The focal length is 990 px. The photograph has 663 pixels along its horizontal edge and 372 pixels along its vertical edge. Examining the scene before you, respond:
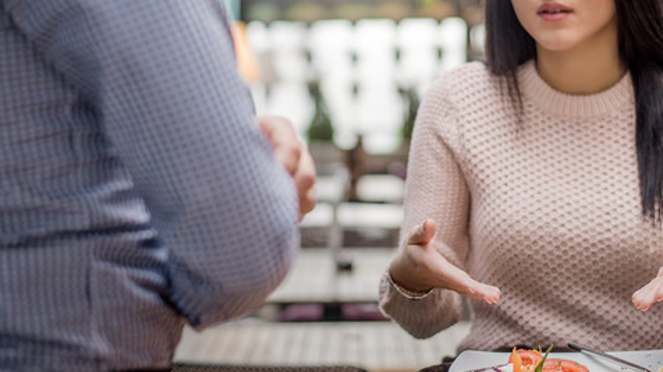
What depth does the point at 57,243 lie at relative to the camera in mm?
767

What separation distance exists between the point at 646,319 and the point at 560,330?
138mm

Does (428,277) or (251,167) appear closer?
(251,167)

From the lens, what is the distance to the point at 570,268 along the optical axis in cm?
158

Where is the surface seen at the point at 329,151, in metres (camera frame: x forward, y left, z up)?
(9.25, 0.02, 0.32)

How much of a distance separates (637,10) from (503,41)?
26 cm

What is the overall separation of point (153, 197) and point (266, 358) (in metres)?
3.03

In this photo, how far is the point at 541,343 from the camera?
158 cm

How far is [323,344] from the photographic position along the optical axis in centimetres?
396

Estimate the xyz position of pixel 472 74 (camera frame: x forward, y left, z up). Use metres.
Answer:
(1.79, -0.26, 0.20)

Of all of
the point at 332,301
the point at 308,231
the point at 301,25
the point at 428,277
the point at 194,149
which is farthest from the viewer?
the point at 301,25

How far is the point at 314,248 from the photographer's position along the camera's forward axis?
5025mm

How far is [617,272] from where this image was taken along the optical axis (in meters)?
1.57

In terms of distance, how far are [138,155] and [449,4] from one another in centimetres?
1181

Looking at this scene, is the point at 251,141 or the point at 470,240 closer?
the point at 251,141

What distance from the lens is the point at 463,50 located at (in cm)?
1232

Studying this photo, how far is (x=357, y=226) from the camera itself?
5679 mm

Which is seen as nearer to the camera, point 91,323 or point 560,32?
point 91,323

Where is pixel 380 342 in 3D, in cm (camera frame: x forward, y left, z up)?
(405, -20, -63)

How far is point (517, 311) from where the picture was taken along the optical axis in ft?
5.29

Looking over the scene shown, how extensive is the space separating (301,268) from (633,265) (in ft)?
9.48

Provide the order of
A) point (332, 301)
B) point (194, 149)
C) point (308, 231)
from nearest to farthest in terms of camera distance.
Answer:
point (194, 149), point (332, 301), point (308, 231)

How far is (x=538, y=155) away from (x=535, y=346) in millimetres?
318
